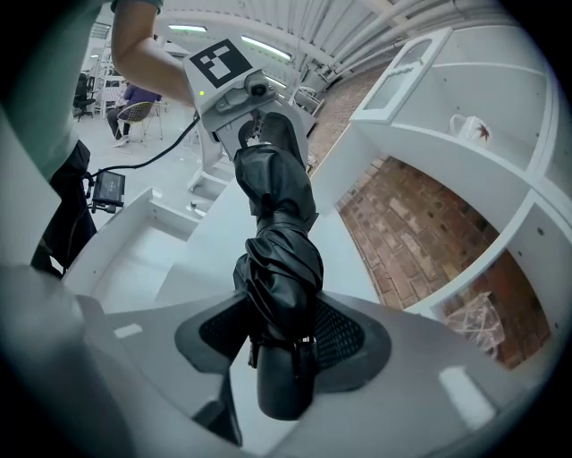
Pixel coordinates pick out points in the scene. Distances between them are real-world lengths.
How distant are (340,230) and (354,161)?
416 mm

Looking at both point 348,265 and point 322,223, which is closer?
point 348,265

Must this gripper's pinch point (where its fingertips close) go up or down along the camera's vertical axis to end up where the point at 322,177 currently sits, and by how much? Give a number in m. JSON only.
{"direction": "up", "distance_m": 0.353}

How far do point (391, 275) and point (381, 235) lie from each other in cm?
19.2

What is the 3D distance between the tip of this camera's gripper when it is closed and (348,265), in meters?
0.572

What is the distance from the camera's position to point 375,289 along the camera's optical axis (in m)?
0.482

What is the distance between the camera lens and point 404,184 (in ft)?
1.651

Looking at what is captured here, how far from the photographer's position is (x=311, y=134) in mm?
2123

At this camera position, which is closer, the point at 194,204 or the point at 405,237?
the point at 405,237

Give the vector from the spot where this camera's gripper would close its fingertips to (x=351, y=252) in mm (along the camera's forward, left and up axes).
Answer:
(515, -336, -70)

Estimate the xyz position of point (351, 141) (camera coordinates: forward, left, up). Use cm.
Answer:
(62.7, -36.7, 47.0)

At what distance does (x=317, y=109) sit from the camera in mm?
2242

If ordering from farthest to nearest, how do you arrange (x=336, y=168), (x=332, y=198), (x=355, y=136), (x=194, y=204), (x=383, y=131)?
(x=194, y=204) → (x=332, y=198) → (x=336, y=168) → (x=355, y=136) → (x=383, y=131)

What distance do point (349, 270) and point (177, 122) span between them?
436.6 centimetres

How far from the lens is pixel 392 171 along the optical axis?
57.6 centimetres

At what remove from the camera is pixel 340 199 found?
88.5cm

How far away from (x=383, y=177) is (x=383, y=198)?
13.2cm

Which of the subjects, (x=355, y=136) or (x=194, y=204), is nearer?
(x=355, y=136)

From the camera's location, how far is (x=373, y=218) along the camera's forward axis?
0.626m

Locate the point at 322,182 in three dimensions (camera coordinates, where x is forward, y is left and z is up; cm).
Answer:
(79.2, -23.0, 27.3)

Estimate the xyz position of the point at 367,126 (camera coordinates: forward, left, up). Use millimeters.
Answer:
(463, -367, 446)

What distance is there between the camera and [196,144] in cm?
229.1

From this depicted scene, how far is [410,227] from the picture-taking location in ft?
1.432

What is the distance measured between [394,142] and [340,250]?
1.794 feet

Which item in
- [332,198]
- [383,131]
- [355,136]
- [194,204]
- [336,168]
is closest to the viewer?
[383,131]

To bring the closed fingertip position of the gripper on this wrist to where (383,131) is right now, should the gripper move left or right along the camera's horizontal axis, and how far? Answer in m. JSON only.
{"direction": "right", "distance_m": 0.401}

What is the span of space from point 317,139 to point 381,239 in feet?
5.974
